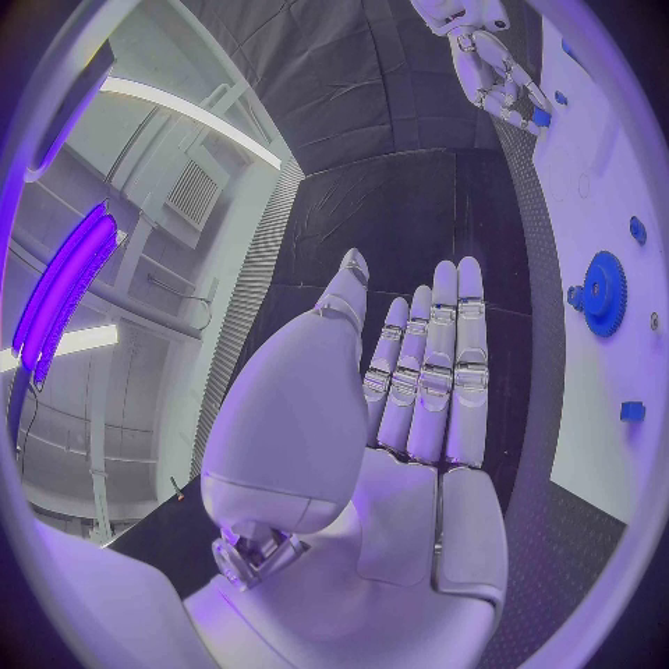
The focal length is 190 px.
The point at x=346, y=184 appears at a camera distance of 104 cm.
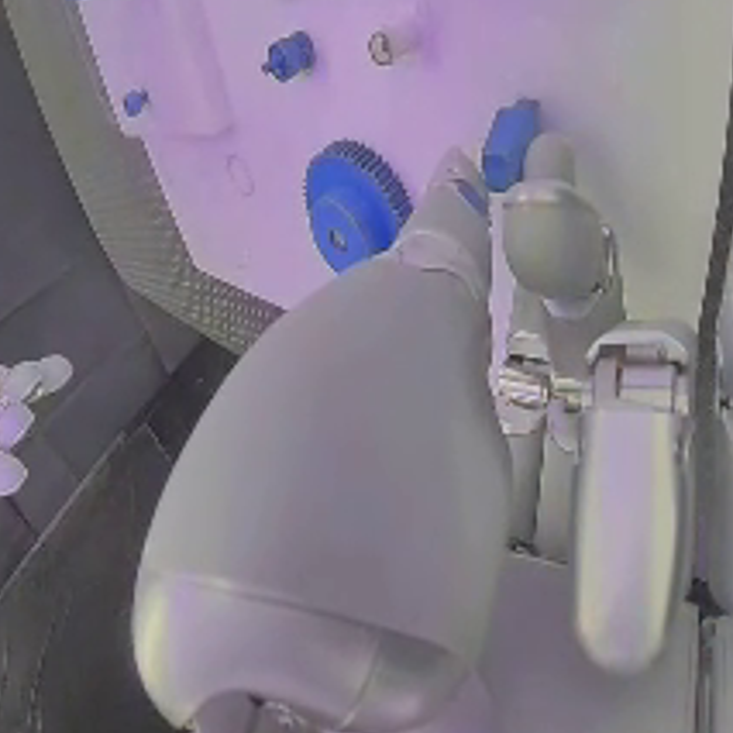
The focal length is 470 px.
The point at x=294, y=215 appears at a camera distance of 25 cm.
